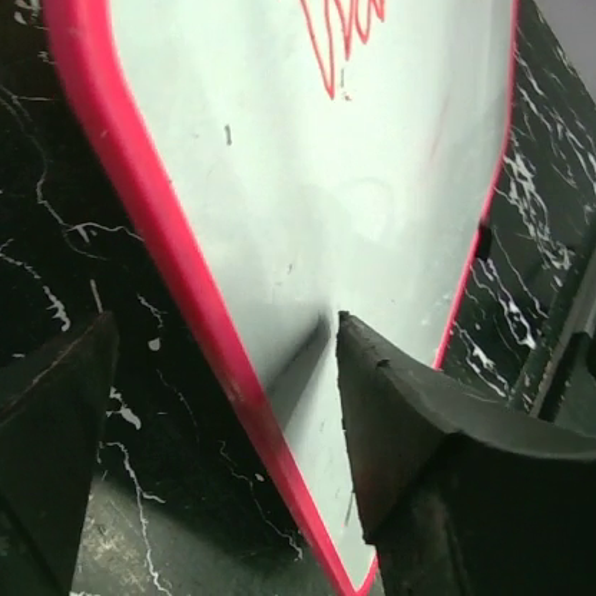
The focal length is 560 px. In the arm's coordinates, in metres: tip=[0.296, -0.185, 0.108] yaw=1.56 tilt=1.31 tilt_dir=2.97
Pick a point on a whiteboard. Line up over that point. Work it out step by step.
Whiteboard: at (288, 79)
Going straight down, the gripper lands at: (221, 329)
Offset right in the image ≈ -0.017 m, ignoring height (the point only appears right of the landing spot because of the viewpoint)
Offset up in the image ≈ 0.037 m
Image right, in the arm's axes = (cos(yaw), sin(yaw)) = (cos(1.56), sin(1.56)) = (0.011, 1.000)
Image up, in the arm's axes = (-sin(yaw), cos(yaw)) = (-1.000, 0.011)
Move = offset right × image right + offset up × image up = -0.017 × (0.011, 1.000) + 0.037 × (-1.000, 0.011) = (-0.037, -0.017) m
Target = tip + move = (0.296, -0.185) + (-0.037, -0.017) = (0.259, -0.202) m
Distance to move = √((-0.037)² + (-0.017)²) = 0.041 m
Already lined up (within 0.02 m)? 0.041 ≥ 0.02, so no
